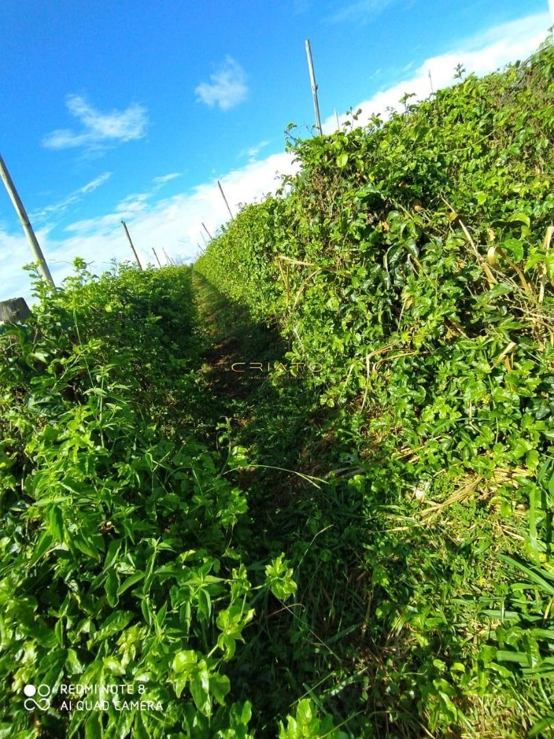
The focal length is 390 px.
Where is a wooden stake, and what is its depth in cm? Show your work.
Pixel: (313, 87)
Endpoints: (306, 38), (320, 135)
Apparent span = √((320 − 306)² + (135 − 38)²) = 98 px
True span ≈ 75.0 cm
Distance = focal length × true span / apparent span = 390 × 75.0 / 98 = 298.5 cm
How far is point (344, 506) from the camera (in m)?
0.799
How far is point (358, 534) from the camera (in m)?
0.762
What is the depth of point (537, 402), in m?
0.676
